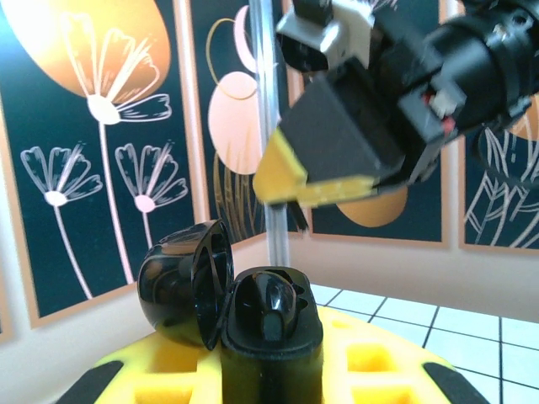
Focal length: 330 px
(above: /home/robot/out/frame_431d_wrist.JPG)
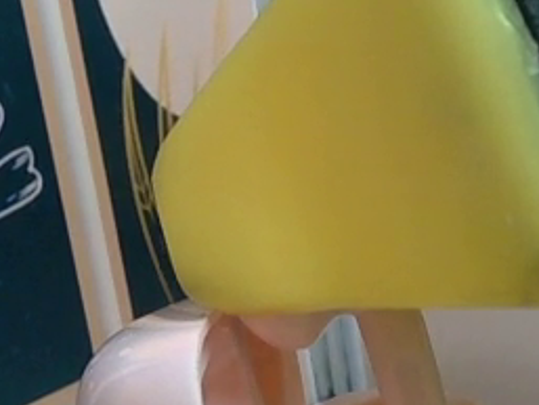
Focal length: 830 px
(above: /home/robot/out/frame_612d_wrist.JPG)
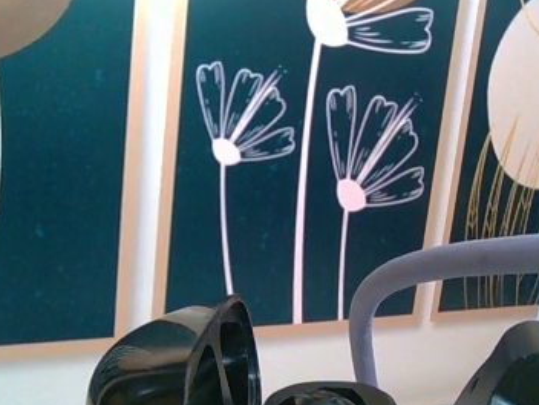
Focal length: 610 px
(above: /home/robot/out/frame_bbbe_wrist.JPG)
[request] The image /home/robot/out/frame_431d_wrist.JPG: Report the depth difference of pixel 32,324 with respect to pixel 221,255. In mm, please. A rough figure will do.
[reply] about 366 millimetres
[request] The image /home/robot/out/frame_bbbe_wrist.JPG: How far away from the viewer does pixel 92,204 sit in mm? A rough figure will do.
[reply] about 499 millimetres
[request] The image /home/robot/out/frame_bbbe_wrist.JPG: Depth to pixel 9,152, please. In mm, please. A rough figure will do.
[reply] about 466 millimetres
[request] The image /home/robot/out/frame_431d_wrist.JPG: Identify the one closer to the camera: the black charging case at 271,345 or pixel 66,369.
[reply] the black charging case at 271,345
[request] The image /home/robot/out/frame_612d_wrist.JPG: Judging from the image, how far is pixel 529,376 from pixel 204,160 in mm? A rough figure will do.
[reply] about 718 millimetres
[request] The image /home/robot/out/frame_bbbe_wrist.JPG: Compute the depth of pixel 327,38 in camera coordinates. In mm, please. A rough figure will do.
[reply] about 591 millimetres
